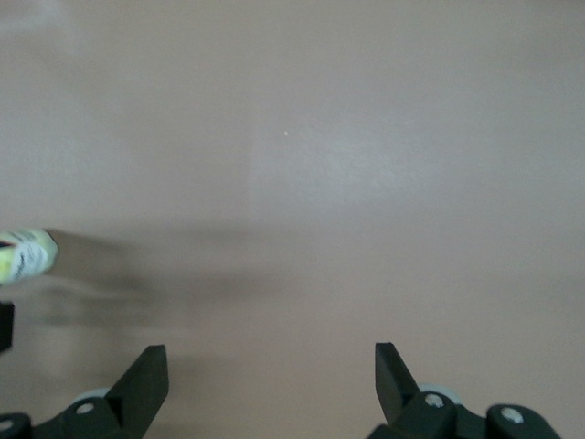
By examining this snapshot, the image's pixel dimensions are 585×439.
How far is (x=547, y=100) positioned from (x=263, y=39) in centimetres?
45.8

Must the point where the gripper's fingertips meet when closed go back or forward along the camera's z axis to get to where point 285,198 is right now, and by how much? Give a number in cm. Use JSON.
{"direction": "forward", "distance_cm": 40.0}

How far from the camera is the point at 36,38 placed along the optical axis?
0.54 m

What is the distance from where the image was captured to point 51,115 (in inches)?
21.43

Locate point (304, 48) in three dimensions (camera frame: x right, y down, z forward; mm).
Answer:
(16, -266, 545)

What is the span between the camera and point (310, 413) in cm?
59.6

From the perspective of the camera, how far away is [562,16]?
1.794 ft

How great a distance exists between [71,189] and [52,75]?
17.7 centimetres

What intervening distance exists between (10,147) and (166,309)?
351 millimetres

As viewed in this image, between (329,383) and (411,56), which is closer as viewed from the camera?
(411,56)

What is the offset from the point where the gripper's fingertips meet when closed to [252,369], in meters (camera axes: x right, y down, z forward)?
(-0.059, 0.188, 0.423)

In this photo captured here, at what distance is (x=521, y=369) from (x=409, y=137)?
17.19 inches

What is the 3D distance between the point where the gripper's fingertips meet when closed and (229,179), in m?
0.42

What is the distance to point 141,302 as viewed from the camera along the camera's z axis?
0.57 meters

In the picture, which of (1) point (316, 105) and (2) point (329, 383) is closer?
(1) point (316, 105)

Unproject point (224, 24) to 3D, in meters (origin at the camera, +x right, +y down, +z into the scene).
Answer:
(-0.108, -0.302, 0.539)

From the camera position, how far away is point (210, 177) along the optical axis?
55.8 centimetres

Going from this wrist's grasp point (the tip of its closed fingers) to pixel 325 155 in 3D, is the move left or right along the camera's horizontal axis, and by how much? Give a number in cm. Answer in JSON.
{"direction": "right", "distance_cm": 6.0}

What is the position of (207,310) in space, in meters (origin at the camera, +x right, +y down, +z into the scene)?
(-0.143, 0.146, 0.577)

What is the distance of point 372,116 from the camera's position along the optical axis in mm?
555

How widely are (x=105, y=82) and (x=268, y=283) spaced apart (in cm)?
40.4

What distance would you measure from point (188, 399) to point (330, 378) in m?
0.24

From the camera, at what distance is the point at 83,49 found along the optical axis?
537 mm

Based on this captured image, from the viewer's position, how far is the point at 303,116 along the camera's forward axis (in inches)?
21.78
